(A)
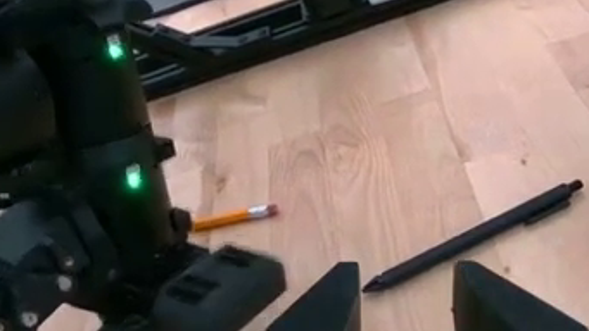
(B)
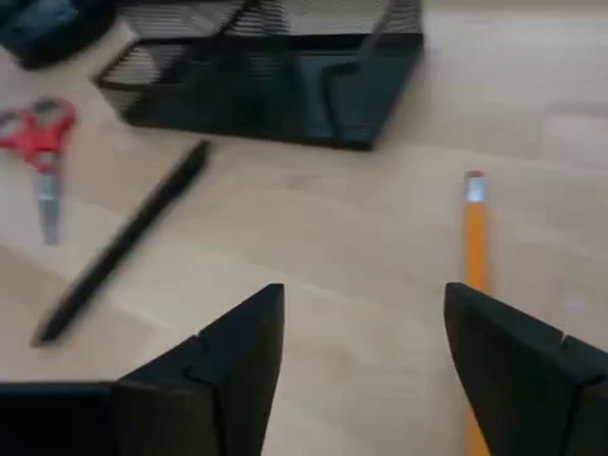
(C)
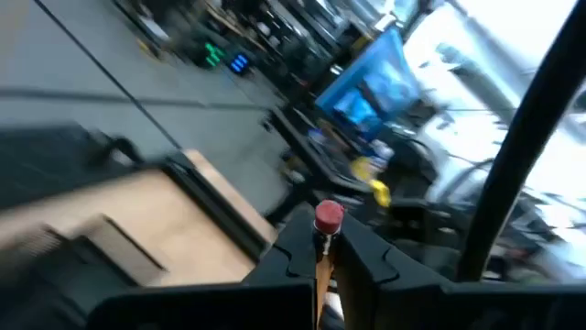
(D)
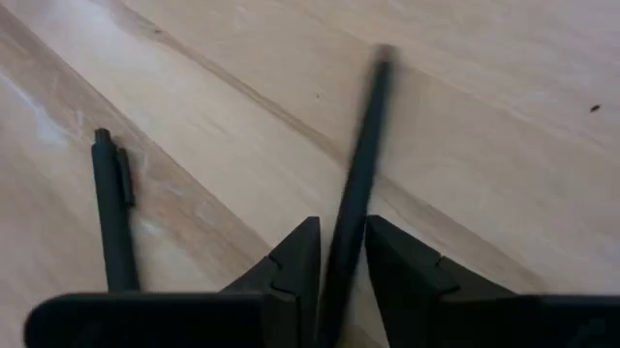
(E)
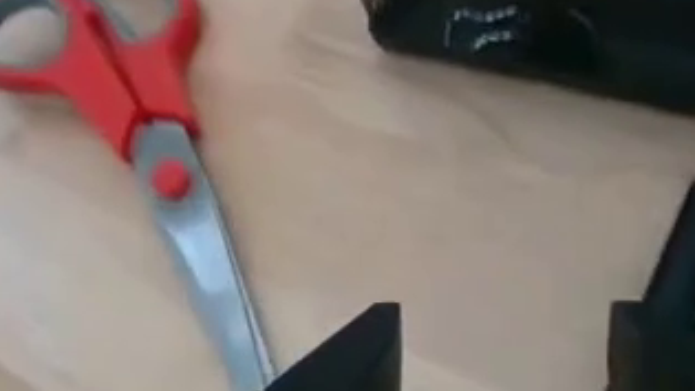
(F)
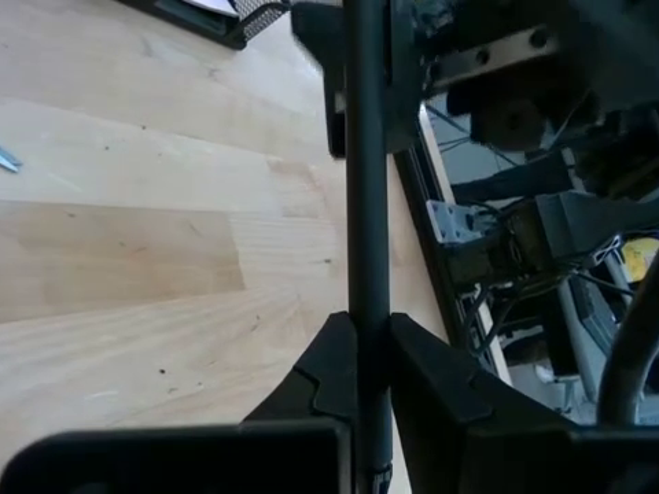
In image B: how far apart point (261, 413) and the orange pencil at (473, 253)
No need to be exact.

about 0.12m

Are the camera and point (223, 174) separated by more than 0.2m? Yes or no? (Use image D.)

no

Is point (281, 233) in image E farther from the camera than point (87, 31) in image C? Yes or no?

no

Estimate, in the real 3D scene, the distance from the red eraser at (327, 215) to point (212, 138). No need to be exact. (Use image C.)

about 3.12m

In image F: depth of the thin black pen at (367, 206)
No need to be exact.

about 0.10m

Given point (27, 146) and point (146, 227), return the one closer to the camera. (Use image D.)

point (146, 227)

